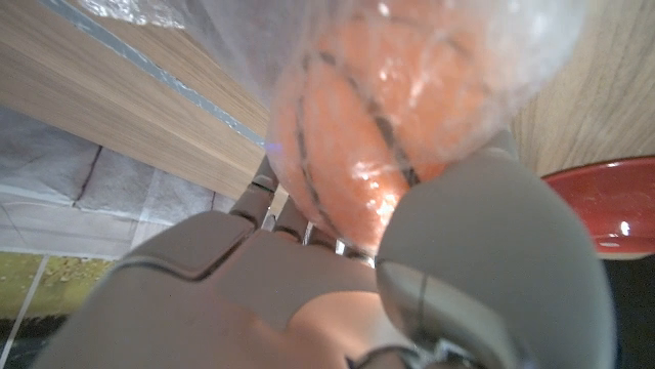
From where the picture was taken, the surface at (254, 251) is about 6.9 centimetres away.
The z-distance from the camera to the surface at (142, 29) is 14.9 centimetres.
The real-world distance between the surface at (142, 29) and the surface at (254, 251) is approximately 17.3 centimetres.
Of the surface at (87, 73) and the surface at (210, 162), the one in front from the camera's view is the surface at (87, 73).
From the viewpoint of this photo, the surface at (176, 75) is 18.4 centimetres away.
